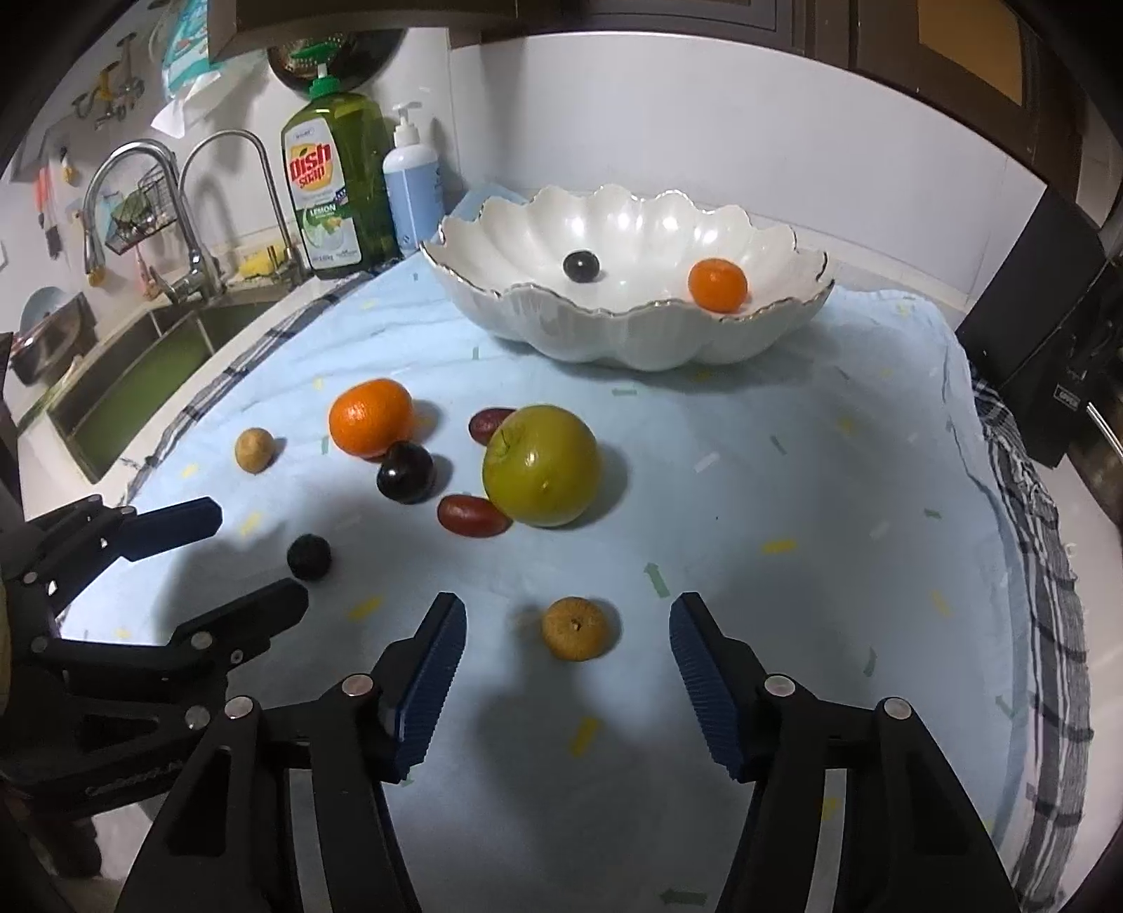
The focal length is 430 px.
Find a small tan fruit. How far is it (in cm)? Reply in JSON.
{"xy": [576, 627], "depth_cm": 13.7}
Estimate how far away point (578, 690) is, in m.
0.135
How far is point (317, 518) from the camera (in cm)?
18.5
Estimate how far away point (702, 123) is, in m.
0.284
